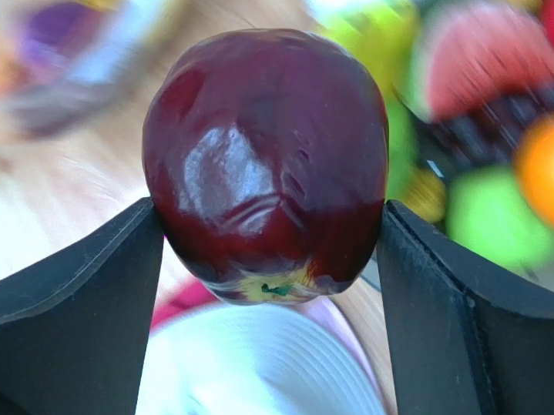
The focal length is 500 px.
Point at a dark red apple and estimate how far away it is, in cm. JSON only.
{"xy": [267, 127], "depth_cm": 11.5}
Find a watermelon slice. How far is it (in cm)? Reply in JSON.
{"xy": [486, 55], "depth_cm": 33.5}
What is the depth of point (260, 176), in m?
0.11
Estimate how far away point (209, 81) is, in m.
0.12
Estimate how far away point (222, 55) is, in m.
0.13
